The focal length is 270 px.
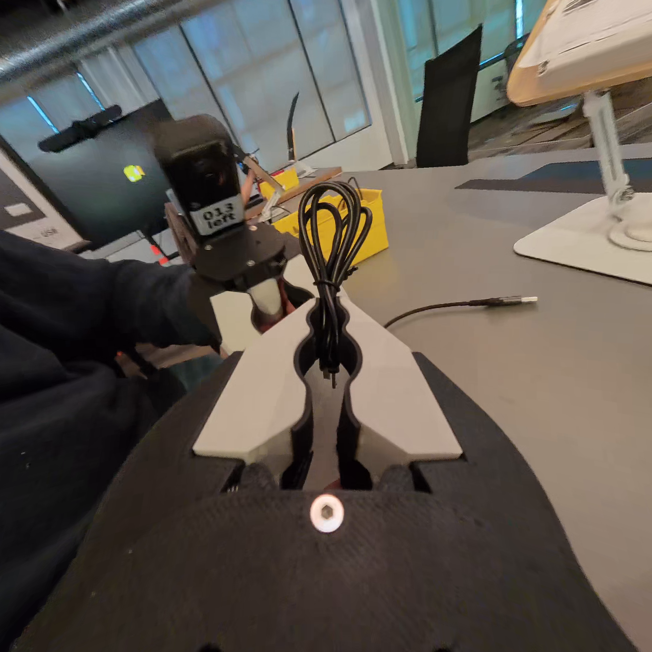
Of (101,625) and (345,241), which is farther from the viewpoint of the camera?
(345,241)

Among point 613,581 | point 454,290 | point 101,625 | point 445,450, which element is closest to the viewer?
point 101,625

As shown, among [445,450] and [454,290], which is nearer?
[445,450]

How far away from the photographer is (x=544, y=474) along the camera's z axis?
6.50 inches

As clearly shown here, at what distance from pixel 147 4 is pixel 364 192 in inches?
182.95

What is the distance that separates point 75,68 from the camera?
348.1 cm

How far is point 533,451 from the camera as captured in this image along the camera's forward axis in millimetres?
177

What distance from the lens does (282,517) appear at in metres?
0.049

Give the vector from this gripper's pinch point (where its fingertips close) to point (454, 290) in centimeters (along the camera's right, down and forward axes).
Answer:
(16.0, -3.0, 18.9)

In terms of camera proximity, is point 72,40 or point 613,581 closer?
point 613,581

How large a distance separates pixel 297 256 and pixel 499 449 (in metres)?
0.186

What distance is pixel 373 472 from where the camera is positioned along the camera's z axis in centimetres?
7.3

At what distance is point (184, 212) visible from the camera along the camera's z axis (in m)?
0.192

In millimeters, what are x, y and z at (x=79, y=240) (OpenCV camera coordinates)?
(-604, -209, 671)

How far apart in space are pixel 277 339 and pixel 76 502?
8.47 inches

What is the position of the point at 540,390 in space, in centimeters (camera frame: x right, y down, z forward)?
(16.1, 4.8, 20.6)

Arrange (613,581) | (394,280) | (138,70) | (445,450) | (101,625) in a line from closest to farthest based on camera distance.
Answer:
1. (101,625)
2. (445,450)
3. (613,581)
4. (394,280)
5. (138,70)

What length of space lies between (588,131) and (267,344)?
390.7 cm

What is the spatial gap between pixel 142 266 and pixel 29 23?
17.092 feet

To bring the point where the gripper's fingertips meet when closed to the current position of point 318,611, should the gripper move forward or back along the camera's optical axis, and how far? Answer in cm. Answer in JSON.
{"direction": "back", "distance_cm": 11.3}

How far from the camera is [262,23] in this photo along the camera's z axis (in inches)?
151.09

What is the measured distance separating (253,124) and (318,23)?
64.40 inches

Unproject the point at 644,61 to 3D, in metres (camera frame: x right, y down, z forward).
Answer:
(0.237, -0.197, 0.203)

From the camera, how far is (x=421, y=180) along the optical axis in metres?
0.838

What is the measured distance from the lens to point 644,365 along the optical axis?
0.191m

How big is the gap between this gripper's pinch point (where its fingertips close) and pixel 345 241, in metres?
0.034

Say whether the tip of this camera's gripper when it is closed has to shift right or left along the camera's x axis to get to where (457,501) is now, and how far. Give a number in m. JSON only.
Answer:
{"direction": "right", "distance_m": 0.026}
